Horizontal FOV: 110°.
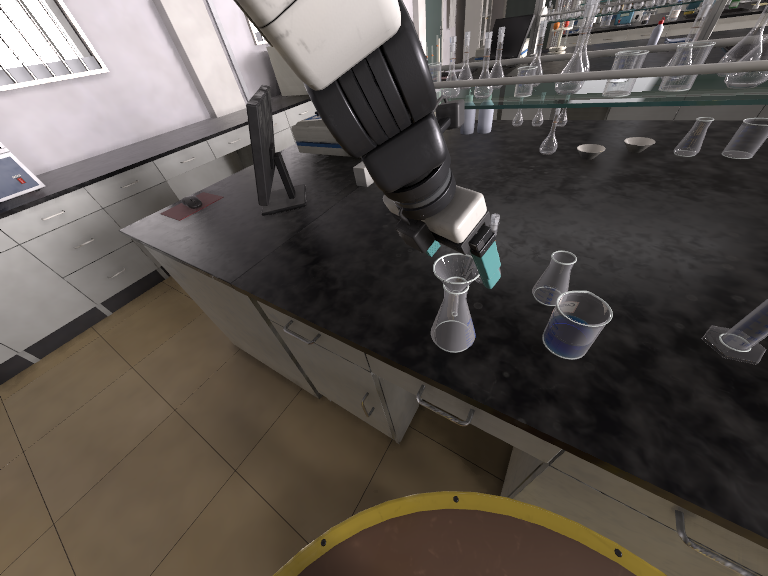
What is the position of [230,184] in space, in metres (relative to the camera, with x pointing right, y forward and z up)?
(-0.745, 1.317, 0.502)

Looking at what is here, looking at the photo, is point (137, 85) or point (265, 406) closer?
point (265, 406)

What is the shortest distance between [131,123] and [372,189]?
8.955ft

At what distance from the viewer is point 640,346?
1.529 ft

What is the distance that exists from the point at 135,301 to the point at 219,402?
54.47 inches

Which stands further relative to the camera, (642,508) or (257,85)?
(257,85)

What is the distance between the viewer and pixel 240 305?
37.44 inches

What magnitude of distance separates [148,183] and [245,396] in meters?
1.765

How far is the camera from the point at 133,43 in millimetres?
2242

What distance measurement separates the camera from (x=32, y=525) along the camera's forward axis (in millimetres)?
1117

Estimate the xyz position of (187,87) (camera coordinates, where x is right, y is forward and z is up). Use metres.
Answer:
(-1.895, 2.617, 1.934)

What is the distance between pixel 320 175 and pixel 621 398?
1256mm

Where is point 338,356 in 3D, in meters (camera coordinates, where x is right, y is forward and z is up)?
(-0.125, 0.745, -0.188)

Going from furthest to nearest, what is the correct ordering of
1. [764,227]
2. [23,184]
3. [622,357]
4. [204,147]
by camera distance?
[204,147]
[23,184]
[764,227]
[622,357]

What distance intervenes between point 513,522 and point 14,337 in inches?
108.89

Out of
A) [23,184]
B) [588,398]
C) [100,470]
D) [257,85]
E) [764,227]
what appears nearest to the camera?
[588,398]

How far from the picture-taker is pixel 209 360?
5.254 ft

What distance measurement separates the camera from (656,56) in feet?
6.783

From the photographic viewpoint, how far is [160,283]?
2238 mm

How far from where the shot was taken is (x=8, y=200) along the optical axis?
164.1 cm

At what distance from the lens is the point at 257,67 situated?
121.74 inches

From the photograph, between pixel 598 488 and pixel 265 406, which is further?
pixel 265 406

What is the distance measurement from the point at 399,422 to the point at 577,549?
2.791 ft
